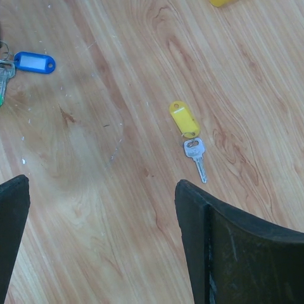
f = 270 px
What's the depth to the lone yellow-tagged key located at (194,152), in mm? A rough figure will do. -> Depth: 330 mm.
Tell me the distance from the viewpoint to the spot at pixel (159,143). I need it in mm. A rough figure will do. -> 325 mm.
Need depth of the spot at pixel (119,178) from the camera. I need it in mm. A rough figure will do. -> 311 mm, roughly.
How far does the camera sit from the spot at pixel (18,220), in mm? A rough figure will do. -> I'd say 125 mm.
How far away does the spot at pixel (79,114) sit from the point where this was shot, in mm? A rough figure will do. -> That's 311 mm.
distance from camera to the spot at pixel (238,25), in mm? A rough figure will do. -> Its depth is about 366 mm.
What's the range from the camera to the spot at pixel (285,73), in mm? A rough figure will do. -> About 369 mm from the camera.
